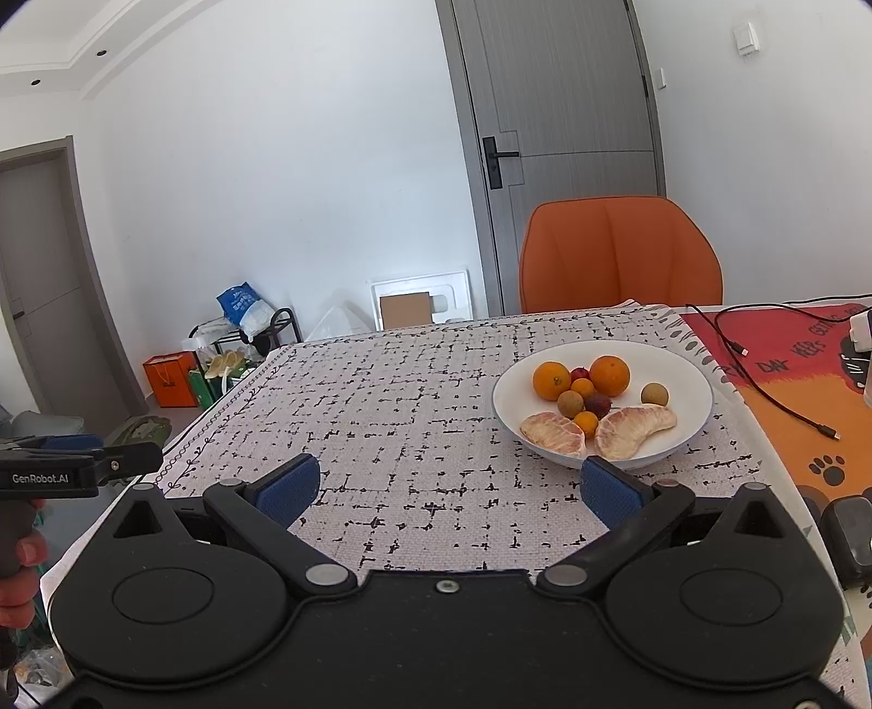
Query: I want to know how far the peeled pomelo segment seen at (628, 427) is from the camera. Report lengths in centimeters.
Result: 30.8 cm
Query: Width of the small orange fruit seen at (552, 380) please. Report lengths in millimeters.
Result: 37 mm
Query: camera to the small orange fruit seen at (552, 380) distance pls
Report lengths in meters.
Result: 0.377 m
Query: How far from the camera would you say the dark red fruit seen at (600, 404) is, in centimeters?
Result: 34.5 cm
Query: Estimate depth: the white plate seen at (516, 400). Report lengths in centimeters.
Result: 37.7 cm
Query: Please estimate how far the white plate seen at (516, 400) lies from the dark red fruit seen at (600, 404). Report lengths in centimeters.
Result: 7.9 cm
